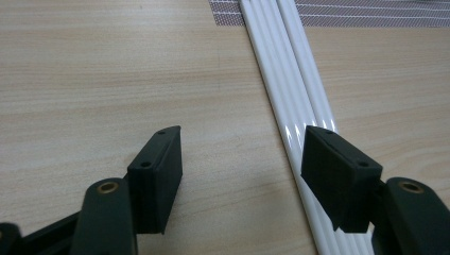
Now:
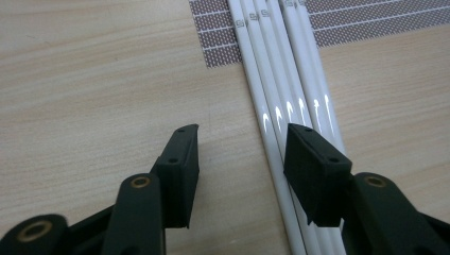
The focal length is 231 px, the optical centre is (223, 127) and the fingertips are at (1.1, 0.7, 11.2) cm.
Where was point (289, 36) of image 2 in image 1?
[282, 14]
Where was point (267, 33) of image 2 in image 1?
[266, 7]
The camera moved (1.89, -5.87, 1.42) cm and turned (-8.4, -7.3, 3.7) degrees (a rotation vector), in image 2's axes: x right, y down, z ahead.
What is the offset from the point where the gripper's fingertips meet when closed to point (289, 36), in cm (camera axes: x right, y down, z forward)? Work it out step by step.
In image 1: (282, 14)
Lens distortion: small
With the camera's turn undone = (282, 14) rotated by (8.4, 7.3, -3.7) degrees = (312, -43)
Shift in y = -43 - 36 = -79 px
Pixels from centre = -43 - 127 = -170 px
Depth = (focal length * move down - pixels from centre * move ahead) / shift = (231 * (-5.87) - (-170) * 1.42) / (-79) = (-1355.97 - (-241.4)) / (-79) = -1114.57 / (-79) = 14.1 cm
Right of the camera = (x - centre x) * depth / focal length = (289 - 223) * 14.1 / 231 = 4.0 cm
Down from the camera = (y - centre y) * depth / focal length = (36 - 127) * 14.1 / 231 = -5.6 cm
From the fingertips = (right, down, depth) - fingertips = (4.0, -5.6, 14.1) - (1.1, 0.7, 11.2) = (2.9, -6.3, 2.9) cm
Would closing now pinch that exact spot? no
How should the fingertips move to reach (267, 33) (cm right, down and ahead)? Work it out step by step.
In image 1: (266, 7)
Lens distortion: small
With the camera's turn undone = (266, 7) rotated by (8.4, 7.3, -3.7) degrees = (293, -49)
Shift in y = -49 - 33 = -82 px
Pixels from centre = -49 - 127 = -176 px
Depth = (focal length * move down - pixels from centre * move ahead) / shift = (231 * (-5.87) - (-176) * 1.42) / (-82) = (-1355.97 - (-249.92)) / (-82) = -1106.05 / (-82) = 13.5 cm
Right of the camera = (x - centre x) * depth / focal length = (267 - 223) * 13.5 / 231 = 2.6 cm
Down from the camera = (y - centre y) * depth / focal length = (33 - 127) * 13.5 / 231 = -5.5 cm
From the fingertips = (right, down, depth) - fingertips = (2.6, -5.5, 13.5) - (1.1, 0.7, 11.2) = (1.5, -6.2, 2.3) cm
Would closing now pinch that exact spot? no
